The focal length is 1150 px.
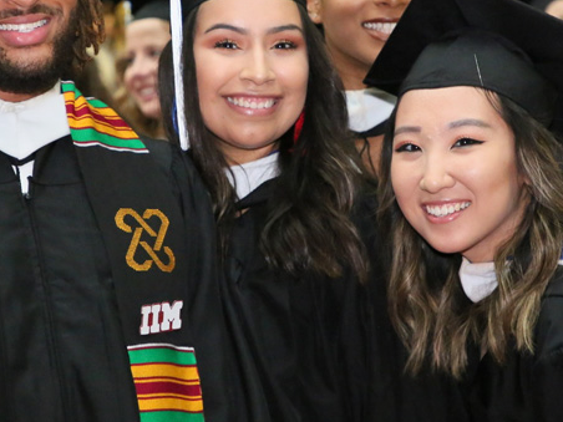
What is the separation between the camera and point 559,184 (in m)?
2.84

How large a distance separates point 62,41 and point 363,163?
0.99 m

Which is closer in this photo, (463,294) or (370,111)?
(463,294)

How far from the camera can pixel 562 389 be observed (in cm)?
257

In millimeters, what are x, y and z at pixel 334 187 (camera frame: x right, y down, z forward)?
(142, -65, 3109)

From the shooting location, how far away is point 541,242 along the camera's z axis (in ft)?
9.21

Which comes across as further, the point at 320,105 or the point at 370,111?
the point at 370,111

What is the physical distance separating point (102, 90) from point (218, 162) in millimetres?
1773

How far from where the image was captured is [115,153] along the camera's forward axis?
9.50ft

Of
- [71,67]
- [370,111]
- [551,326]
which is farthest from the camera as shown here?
[370,111]

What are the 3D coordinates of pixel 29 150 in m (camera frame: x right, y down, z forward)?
(-0.62, -0.15, 2.80)

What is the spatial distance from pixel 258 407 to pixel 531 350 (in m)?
0.66

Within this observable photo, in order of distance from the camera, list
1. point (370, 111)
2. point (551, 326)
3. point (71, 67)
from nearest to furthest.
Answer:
point (551, 326)
point (71, 67)
point (370, 111)

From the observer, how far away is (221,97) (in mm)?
3016

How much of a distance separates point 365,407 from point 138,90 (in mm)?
2613

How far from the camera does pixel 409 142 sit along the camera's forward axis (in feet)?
9.43

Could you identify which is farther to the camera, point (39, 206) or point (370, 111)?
point (370, 111)

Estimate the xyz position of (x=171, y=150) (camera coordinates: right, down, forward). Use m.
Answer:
(-0.30, -0.16, 3.08)

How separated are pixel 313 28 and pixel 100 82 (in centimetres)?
172

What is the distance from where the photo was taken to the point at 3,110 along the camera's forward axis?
2827 mm

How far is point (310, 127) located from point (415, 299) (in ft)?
1.90

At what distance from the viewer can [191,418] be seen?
109 inches

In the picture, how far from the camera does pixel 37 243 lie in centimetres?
271
